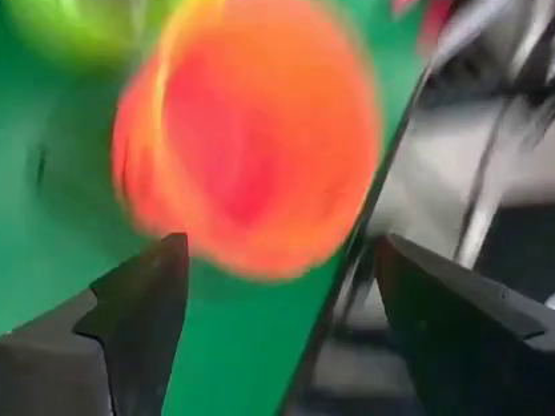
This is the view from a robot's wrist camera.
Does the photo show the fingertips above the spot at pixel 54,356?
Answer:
Yes.
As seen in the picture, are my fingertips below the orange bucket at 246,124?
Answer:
Yes.
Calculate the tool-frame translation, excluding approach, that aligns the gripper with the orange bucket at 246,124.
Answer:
Left: 1.3cm / down: 3.2cm.
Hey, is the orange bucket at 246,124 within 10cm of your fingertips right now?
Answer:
No.
